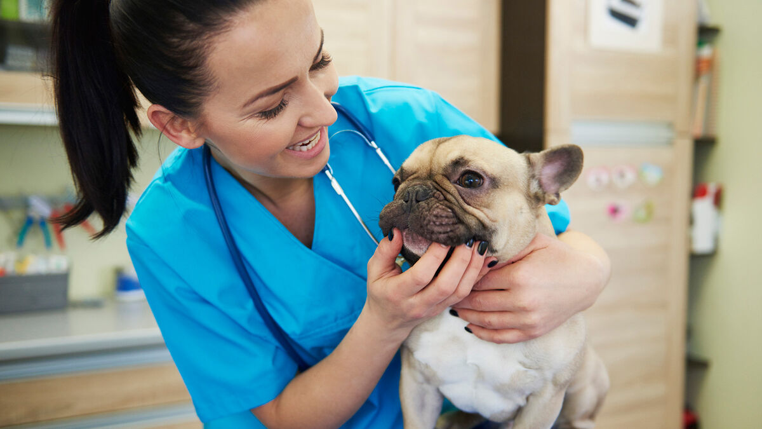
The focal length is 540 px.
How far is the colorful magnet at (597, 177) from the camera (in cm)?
255.9
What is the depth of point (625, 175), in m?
2.617
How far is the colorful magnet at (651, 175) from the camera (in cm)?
268.2
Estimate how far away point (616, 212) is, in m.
2.629
